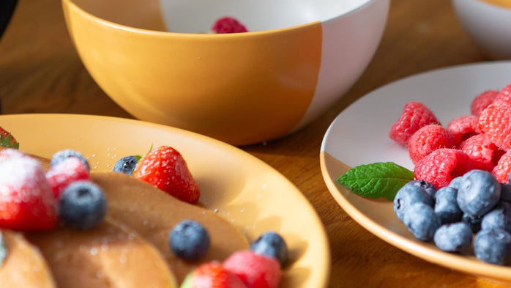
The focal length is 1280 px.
The real-world length of the frozen raspberry at (x=442, y=166) comes to approximately 23mm.
A grasp on the blueberry at (x=82, y=205) requires a jaw opening of about 16mm.
In this photo, of the frozen raspberry at (x=442, y=166) and the blueberry at (x=82, y=205), the one closer to the camera is the blueberry.
